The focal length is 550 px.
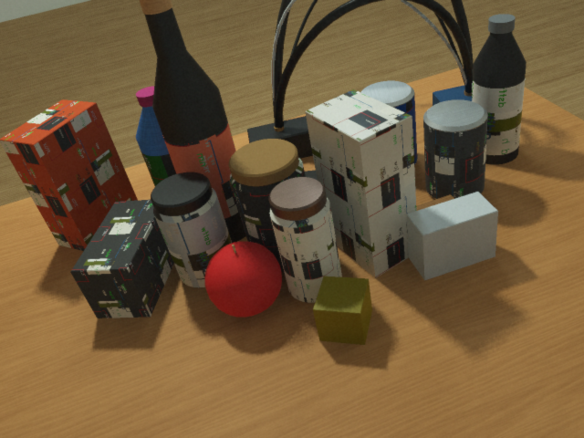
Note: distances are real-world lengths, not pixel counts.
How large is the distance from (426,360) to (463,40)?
0.46m

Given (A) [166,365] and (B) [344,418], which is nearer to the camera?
(B) [344,418]

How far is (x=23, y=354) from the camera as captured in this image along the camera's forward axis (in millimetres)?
615

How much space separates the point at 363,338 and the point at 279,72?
16.43 inches

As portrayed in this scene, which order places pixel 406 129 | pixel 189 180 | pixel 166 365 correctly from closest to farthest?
pixel 406 129 < pixel 166 365 < pixel 189 180

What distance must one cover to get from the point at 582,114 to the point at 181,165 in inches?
72.68

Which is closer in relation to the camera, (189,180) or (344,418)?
(344,418)

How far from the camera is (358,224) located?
0.59 metres

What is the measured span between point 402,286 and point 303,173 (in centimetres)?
16.2

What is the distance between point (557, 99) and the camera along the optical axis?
6.959 feet

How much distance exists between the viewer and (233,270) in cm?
55.6

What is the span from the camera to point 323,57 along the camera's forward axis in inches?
112.41

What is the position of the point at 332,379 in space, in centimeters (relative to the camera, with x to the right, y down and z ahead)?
(3.8, 15.0, 51.7)

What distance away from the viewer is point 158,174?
0.72 m

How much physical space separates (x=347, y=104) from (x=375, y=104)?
3.0 centimetres

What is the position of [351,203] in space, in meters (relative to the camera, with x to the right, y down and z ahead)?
(0.063, -0.016, 0.576)

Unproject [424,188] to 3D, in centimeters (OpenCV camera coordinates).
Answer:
(17.6, -4.0, 72.5)

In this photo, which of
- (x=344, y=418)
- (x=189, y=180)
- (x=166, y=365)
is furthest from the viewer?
(x=189, y=180)

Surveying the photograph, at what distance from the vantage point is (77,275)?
59.7 cm

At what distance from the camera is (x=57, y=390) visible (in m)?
0.57

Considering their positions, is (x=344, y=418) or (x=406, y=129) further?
(x=406, y=129)

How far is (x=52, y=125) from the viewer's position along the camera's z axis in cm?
67.5

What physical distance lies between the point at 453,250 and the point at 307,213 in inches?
6.70
